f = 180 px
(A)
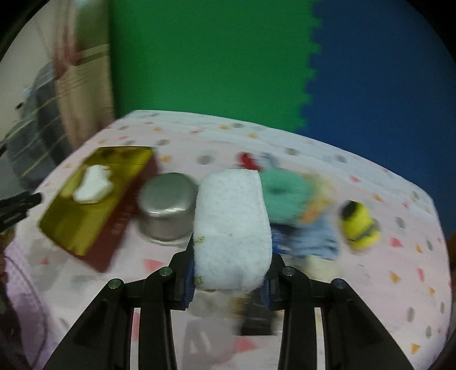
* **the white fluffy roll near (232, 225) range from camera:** 10.1 centimeters
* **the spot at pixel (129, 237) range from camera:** 22.9 centimeters
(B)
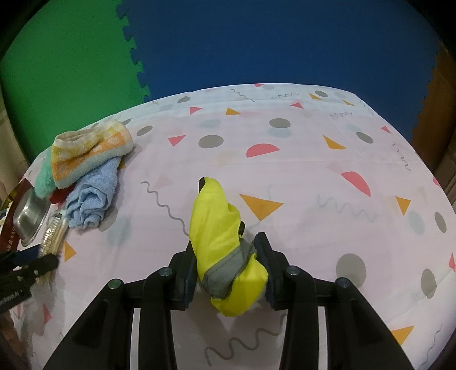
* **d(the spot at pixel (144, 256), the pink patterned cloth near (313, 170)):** 18.0 centimeters
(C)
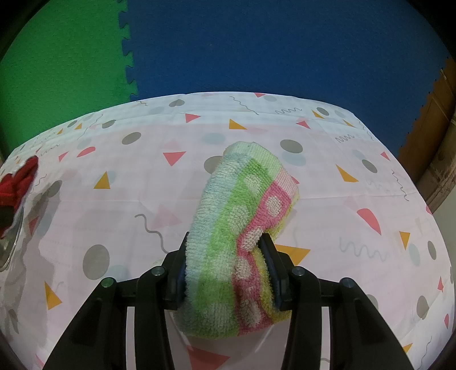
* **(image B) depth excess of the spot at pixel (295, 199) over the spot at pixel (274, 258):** 5.7 centimeters
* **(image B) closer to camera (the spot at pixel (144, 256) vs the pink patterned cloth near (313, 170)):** the spot at pixel (144, 256)
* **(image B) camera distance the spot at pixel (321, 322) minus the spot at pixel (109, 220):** -7.3 centimeters
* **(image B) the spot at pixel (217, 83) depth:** 37.2 centimeters
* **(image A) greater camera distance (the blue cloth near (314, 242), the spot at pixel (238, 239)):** the blue cloth near (314, 242)
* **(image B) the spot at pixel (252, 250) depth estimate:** 9.2 centimeters
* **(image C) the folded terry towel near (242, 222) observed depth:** 9.3 centimeters
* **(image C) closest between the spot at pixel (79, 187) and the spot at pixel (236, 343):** the spot at pixel (236, 343)
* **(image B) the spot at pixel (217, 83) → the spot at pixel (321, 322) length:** 46.9 centimeters
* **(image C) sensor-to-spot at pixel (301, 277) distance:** 6.9 centimeters
